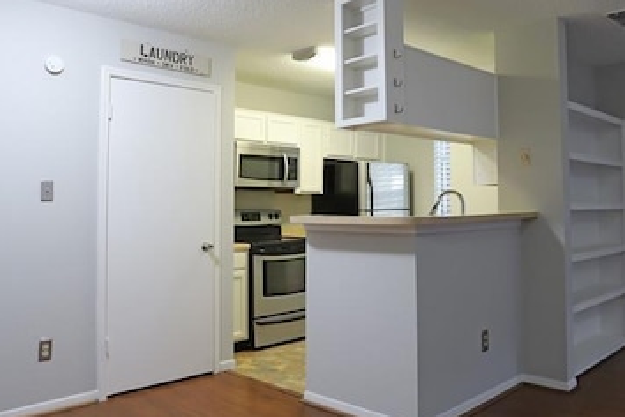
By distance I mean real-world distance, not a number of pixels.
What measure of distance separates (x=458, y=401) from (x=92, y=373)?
2.24m

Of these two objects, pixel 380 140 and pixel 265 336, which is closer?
pixel 265 336

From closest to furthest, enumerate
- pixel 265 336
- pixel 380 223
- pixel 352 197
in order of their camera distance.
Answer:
pixel 380 223 → pixel 265 336 → pixel 352 197

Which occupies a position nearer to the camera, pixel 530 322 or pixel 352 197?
pixel 530 322

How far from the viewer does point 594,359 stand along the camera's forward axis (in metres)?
3.90

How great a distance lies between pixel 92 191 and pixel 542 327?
3.05m

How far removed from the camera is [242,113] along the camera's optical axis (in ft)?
16.5

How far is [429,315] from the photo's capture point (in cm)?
284

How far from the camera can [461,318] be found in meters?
3.07

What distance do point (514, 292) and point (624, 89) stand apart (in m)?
2.40

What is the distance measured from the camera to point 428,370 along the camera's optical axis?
2.83 metres

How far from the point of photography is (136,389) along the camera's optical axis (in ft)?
12.2

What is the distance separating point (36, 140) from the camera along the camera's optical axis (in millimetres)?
3337

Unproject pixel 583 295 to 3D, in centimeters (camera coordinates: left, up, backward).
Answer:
(-212, -68, -402)

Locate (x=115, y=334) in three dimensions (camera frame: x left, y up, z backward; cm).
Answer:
(123, -79, -363)

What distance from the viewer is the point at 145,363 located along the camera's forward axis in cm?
376

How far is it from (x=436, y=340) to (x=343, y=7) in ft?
6.48

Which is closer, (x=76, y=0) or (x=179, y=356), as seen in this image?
(x=76, y=0)

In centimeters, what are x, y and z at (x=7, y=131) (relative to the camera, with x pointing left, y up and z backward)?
(172, 45, -324)

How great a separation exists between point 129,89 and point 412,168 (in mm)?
3503

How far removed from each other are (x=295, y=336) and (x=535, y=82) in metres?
3.02

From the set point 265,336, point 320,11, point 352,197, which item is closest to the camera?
point 320,11

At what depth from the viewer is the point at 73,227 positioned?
3.47 meters
